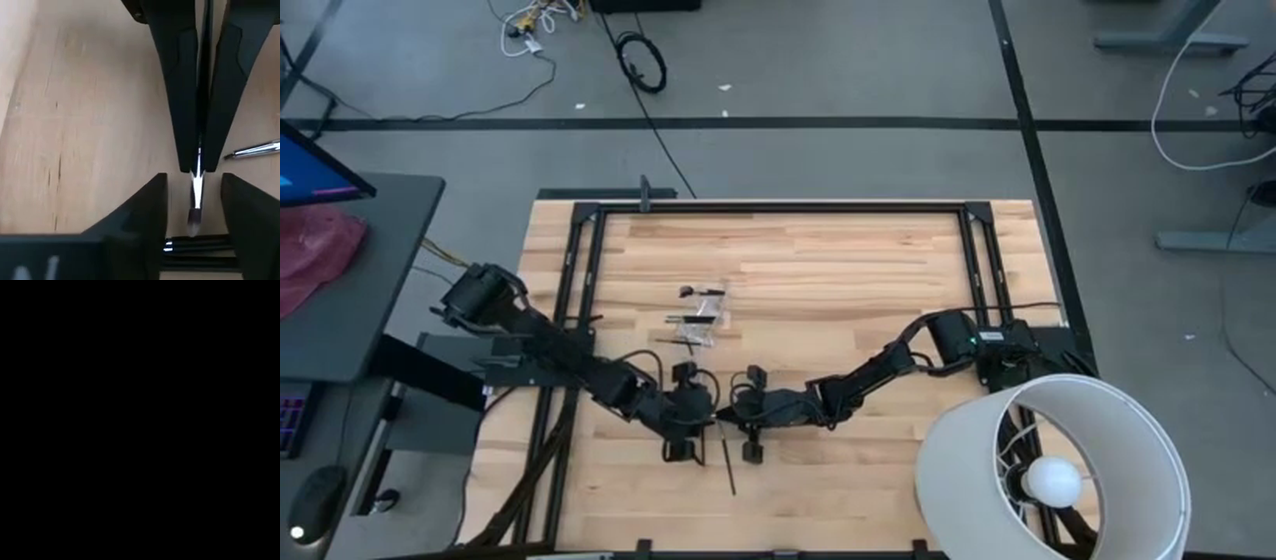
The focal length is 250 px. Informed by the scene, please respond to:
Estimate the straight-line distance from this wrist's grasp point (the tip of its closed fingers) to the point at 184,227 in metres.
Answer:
0.018

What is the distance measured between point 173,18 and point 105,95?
5.7cm

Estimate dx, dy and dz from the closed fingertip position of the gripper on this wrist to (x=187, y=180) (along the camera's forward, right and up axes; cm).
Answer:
(0.4, -0.3, 0.2)

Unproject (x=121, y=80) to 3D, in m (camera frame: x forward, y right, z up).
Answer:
(0.131, -0.009, 0.030)

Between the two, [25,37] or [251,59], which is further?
[25,37]

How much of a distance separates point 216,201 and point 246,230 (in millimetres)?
31

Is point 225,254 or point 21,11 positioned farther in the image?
point 21,11

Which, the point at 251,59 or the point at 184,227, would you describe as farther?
the point at 184,227

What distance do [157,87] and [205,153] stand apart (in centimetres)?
5.0

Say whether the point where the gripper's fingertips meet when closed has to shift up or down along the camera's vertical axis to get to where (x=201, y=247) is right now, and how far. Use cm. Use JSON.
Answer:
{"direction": "down", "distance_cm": 2.4}

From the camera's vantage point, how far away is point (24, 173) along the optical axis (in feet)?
0.400

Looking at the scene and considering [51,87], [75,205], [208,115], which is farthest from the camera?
[51,87]

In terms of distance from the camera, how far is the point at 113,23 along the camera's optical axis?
143 mm

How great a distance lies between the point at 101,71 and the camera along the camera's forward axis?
0.134 meters

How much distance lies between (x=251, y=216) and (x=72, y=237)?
5.6cm

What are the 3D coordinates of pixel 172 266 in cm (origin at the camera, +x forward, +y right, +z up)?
(10.1, 1.3, -5.1)

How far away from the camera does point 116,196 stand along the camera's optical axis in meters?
0.113

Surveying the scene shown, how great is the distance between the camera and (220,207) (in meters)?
0.105

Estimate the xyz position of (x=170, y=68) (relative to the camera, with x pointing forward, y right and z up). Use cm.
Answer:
(8.7, 1.1, 2.5)

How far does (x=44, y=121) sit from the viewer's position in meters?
0.129

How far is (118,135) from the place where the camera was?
12.2cm

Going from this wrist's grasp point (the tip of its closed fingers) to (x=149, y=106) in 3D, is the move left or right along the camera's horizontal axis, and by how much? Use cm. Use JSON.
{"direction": "left", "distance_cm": 1.9}

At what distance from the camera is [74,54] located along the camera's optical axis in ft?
0.457

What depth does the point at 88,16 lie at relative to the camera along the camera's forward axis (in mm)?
147

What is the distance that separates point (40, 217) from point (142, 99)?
0.231 feet

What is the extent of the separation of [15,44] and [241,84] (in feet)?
0.406

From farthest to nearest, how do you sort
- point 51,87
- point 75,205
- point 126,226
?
point 51,87 > point 75,205 > point 126,226
